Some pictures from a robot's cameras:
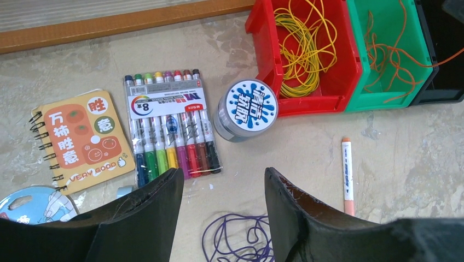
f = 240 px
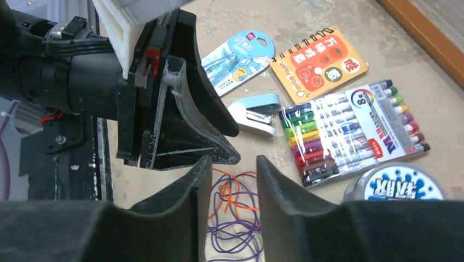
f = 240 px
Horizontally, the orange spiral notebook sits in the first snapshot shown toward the left.
